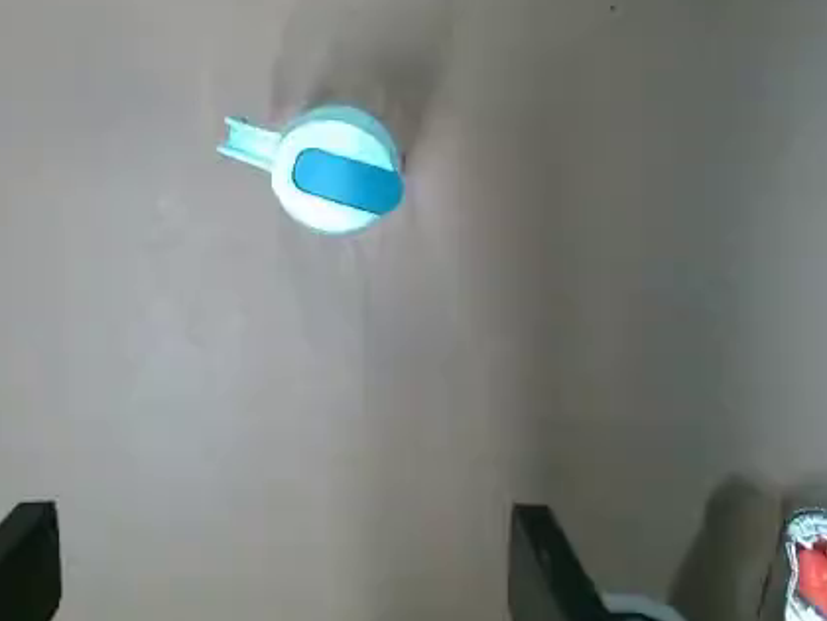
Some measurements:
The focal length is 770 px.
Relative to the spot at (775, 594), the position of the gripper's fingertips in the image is higher.
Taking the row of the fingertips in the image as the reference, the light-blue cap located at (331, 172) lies above it.
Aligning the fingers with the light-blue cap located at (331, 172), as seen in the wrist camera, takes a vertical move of 6.9cm up.
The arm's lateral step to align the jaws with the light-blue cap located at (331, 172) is 0.5cm right.
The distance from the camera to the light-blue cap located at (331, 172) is 36.4cm.
